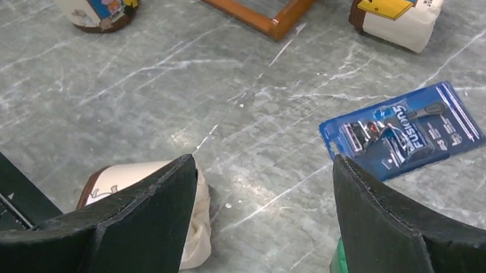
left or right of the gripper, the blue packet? Right
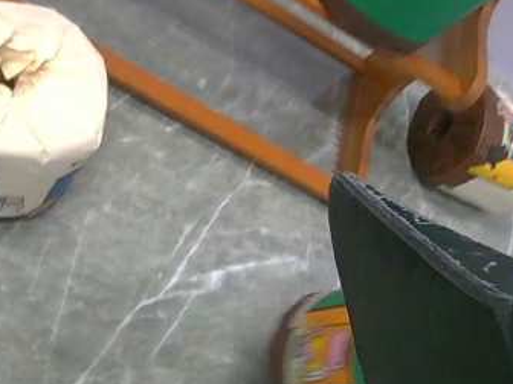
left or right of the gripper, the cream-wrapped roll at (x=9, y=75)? Left
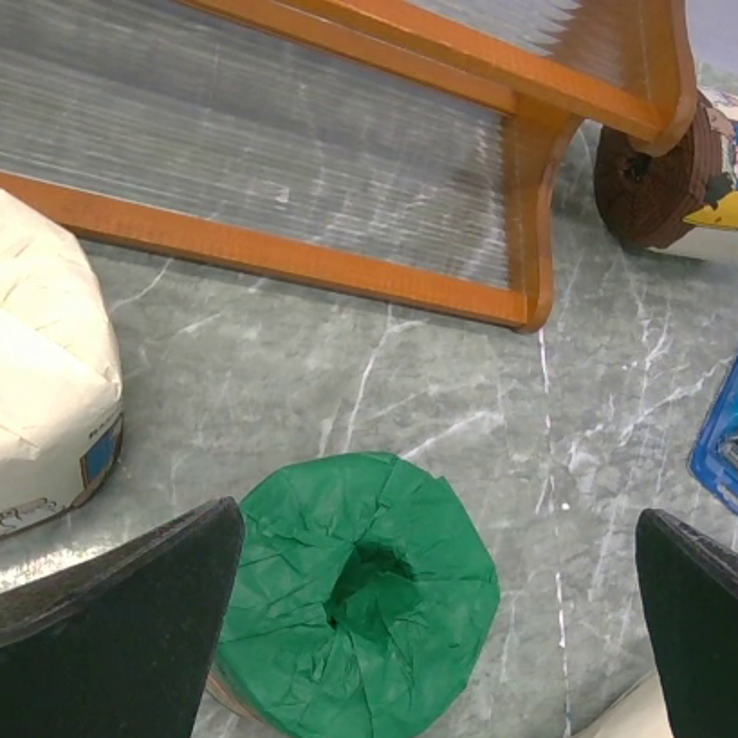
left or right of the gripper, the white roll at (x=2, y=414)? Left
